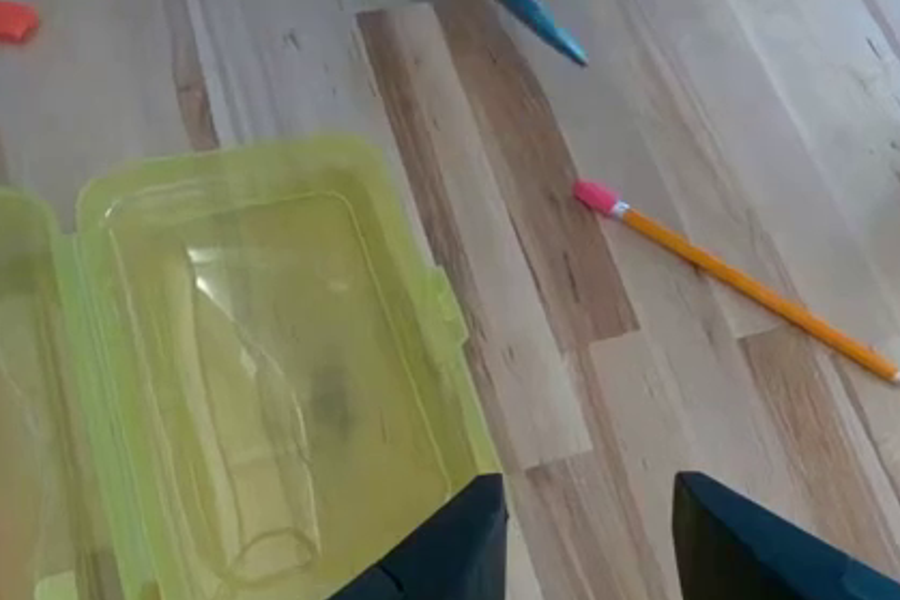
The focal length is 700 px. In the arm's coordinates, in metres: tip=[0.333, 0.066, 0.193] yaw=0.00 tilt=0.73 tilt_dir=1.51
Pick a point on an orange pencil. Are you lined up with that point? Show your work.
Orange pencil: pixel (593, 194)
Where the gripper would land if lowered straight down: (532, 596)
Gap right in the picture ≈ 0.031 m
Gap up in the picture ≈ 0.203 m
Picture right, in the arm's axes = (cos(yaw), sin(yaw)) = (cos(0.00), sin(0.00)) = (1.000, 0.000)
Picture up, in the arm's axes = (-sin(yaw), cos(yaw)) = (0.000, 1.000)
Move = gap right × picture right + gap up × picture up = 0.031 × (1.000, 0.000) + 0.203 × (0.000, 1.000) = (0.031, 0.203) m
New position = tip + move = (0.333, 0.066) + (0.031, 0.203) = (0.364, 0.269) m
Distance to move = √(0.031² + 0.203²) = 0.205 m
Lined up (within 0.02 m)? 0.205 ≥ 0.02, so no
